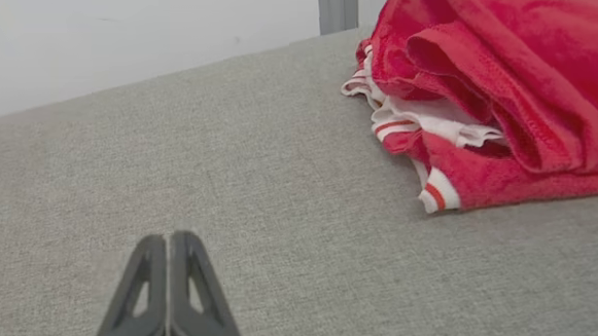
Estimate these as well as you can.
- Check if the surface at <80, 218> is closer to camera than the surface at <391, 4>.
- yep
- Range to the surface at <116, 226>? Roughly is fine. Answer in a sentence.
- The camera is 27 centimeters from the surface at <116, 226>.
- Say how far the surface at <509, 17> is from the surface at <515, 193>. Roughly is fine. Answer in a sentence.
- My estimate is 10 centimeters.
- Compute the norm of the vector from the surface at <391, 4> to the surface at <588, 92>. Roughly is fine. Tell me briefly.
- roughly 11 centimeters
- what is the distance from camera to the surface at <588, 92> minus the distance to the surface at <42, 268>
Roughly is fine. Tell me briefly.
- Roughly 5 centimeters farther from the camera.
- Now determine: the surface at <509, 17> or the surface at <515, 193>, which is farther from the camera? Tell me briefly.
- The surface at <509, 17>, I'd say.
